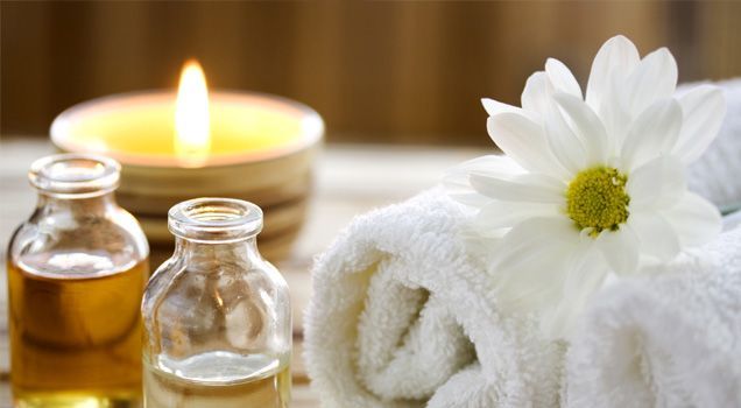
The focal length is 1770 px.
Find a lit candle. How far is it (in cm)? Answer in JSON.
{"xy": [200, 149], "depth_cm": 62.4}
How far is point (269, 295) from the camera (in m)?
0.48
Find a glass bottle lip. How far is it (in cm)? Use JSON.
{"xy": [214, 219], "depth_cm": 47.8}
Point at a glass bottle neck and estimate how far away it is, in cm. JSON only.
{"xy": [218, 250], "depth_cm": 48.3}
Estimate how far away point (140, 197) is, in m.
0.59
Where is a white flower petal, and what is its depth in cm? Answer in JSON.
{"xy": [574, 293], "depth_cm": 44.9}
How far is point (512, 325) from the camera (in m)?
0.46
